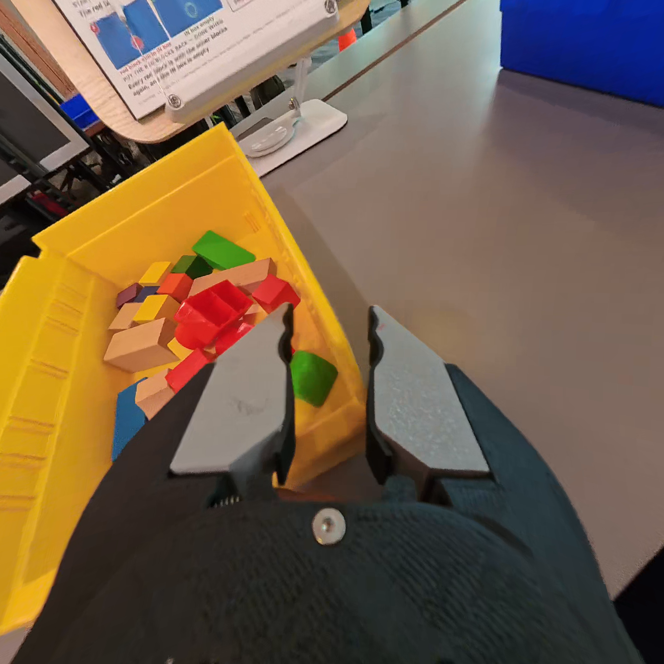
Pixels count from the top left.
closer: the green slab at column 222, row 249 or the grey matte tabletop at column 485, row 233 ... The grey matte tabletop.
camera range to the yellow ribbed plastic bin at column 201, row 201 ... 28.0 cm.
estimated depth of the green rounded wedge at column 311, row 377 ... 17.0 cm.
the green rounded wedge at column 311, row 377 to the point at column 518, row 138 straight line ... 30.4 cm.
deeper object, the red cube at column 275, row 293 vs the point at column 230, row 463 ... The red cube at column 275, row 293.
